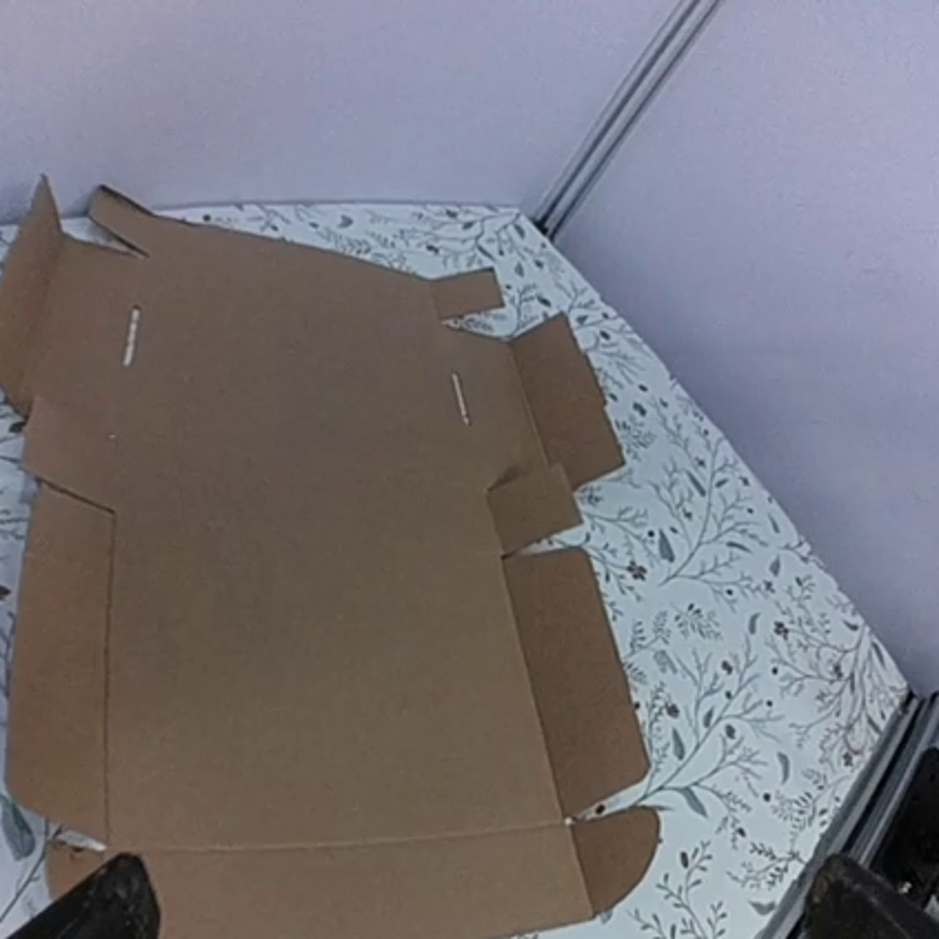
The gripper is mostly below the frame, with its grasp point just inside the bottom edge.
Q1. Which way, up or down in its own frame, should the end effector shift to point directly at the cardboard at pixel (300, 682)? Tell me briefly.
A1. Shift down.

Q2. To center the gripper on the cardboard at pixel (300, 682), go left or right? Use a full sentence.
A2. To center on the cardboard at pixel (300, 682), the arm must translate left.

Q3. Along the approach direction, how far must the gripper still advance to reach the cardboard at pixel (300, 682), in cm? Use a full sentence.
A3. The fingertips would come level with the cardboard at pixel (300, 682) after a forward move of 25.4 cm.

